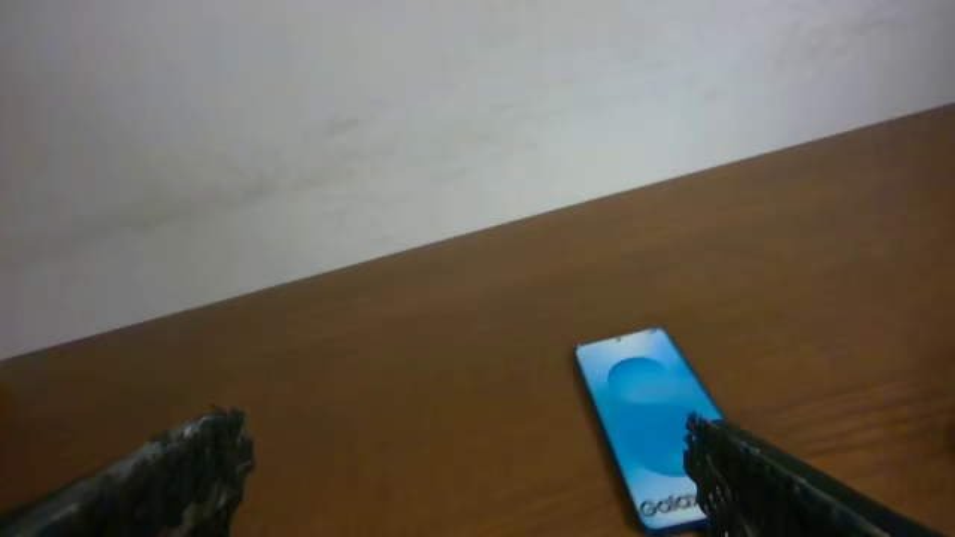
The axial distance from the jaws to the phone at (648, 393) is 7.8 in.
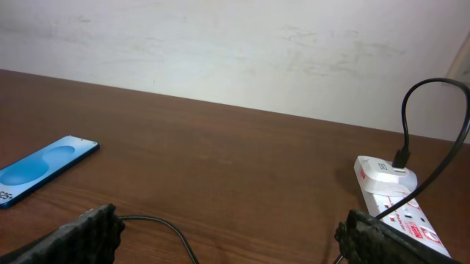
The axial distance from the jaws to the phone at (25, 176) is 8.0 in.
